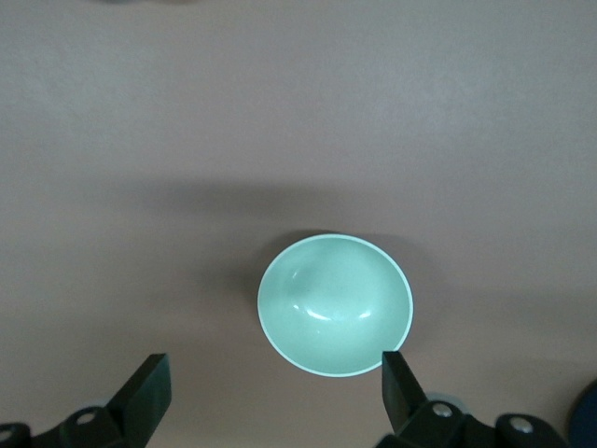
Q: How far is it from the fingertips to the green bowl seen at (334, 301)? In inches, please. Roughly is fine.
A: 8 inches
